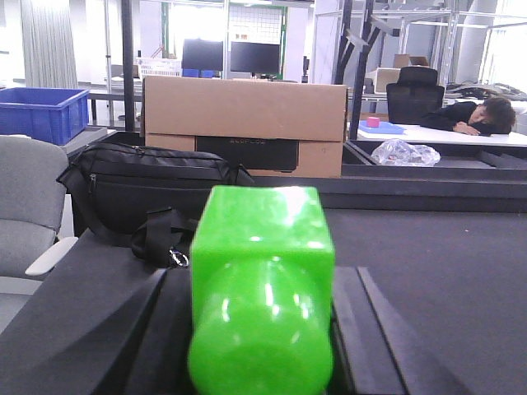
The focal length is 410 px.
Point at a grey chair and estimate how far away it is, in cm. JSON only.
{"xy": [29, 206], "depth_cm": 112.8}
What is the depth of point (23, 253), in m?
1.115
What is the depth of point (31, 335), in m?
0.504
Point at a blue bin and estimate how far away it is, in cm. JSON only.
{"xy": [41, 111], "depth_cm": 137.3}
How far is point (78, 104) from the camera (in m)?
1.600
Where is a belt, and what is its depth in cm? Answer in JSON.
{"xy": [151, 239], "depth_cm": 64.0}
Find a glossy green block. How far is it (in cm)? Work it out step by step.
Position in the image: (263, 239)
Endpoints: (192, 289), (333, 291)
Apparent span = sqrt((333 - 192)^2 + (291 - 289)^2) = 141 px
Physical span: about 2.9 cm
Depth = focal length * physical span / apparent span = 410 * 2.9 / 141 = 8.4 cm
